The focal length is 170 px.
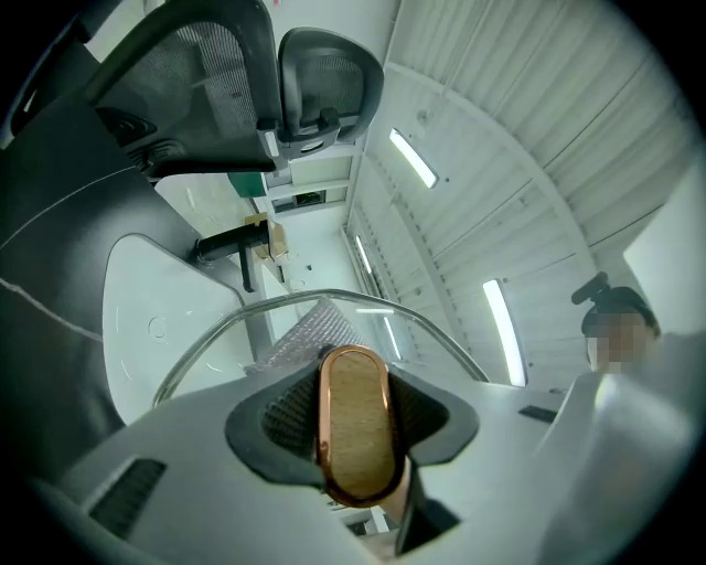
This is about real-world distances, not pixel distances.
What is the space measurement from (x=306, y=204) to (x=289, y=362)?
16.433 feet

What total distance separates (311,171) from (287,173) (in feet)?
1.91

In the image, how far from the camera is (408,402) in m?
0.08

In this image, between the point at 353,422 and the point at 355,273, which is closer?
the point at 353,422

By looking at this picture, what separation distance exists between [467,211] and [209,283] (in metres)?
2.36

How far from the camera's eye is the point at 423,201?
7.756ft

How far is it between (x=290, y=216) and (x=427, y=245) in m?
3.80

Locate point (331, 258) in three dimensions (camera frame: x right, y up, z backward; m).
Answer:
(-0.615, 0.645, -4.843)

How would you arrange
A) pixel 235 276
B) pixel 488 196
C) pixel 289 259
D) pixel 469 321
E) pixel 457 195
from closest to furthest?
pixel 235 276 → pixel 488 196 → pixel 457 195 → pixel 469 321 → pixel 289 259

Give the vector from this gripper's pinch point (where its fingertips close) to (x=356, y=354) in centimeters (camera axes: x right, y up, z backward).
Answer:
(-0.5, 0.6, 0.9)

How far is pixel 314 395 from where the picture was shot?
0.09 meters

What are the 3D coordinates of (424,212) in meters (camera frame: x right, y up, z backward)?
(1.146, 1.092, -2.430)

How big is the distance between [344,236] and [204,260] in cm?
464.7

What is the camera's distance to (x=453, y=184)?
68.24 inches

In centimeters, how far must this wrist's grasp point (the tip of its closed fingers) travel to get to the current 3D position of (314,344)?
6.1

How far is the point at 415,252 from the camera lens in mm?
2680

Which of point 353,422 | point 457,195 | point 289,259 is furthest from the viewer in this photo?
point 289,259

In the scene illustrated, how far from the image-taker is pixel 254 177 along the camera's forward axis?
2.39 m

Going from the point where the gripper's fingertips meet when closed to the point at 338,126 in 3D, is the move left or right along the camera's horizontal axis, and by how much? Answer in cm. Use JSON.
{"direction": "left", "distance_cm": 3.5}

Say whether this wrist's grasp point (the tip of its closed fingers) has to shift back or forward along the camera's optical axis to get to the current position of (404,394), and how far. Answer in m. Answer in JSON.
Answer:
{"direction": "back", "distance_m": 0.028}

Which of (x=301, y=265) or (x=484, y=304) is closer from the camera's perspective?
(x=484, y=304)

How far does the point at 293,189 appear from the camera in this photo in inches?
148.41

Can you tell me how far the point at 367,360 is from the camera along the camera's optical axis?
0.328ft

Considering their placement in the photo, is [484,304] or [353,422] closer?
[353,422]

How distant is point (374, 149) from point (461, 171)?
2352 mm

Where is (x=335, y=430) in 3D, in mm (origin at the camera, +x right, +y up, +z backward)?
(-9, -84, -74)

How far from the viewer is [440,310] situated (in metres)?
2.45
